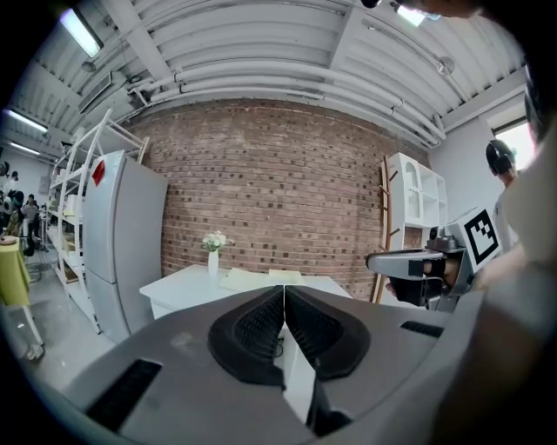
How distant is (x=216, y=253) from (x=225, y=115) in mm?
1354

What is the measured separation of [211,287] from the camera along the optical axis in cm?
68.3

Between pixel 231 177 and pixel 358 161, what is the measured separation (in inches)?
49.55

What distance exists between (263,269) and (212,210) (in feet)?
2.151

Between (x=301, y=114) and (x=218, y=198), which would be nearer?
(x=218, y=198)

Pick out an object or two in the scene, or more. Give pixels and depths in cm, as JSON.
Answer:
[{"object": "desk", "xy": [173, 294], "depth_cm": 51.7}]

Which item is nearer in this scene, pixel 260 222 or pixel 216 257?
pixel 216 257

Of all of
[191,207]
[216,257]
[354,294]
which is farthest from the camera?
[354,294]

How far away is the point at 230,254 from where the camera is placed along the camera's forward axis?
1.033m

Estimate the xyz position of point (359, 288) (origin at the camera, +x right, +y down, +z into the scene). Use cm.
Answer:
(78.3, 67.2, 112.6)

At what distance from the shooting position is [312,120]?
3.815 feet

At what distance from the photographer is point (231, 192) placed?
3.468 feet

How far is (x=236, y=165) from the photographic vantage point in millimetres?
1070

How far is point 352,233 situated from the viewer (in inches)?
45.05

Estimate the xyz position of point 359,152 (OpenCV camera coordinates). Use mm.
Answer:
(836, -744, 1196)

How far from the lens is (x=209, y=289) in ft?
2.129

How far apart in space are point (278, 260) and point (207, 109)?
5.684ft

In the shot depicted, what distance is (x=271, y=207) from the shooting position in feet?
3.558
